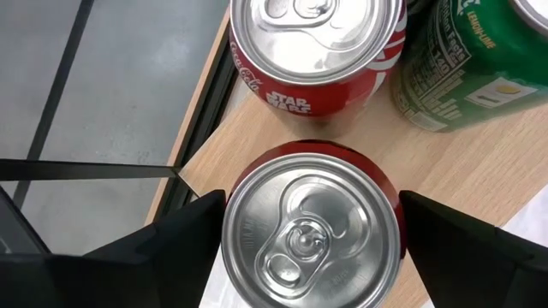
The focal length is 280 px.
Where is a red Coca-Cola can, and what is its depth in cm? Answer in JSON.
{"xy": [317, 47], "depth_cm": 8.4}
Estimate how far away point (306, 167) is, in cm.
8.3
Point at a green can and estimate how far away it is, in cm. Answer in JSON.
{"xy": [471, 78], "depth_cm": 10.3}
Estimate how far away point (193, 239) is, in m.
0.079
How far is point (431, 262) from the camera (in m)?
0.085
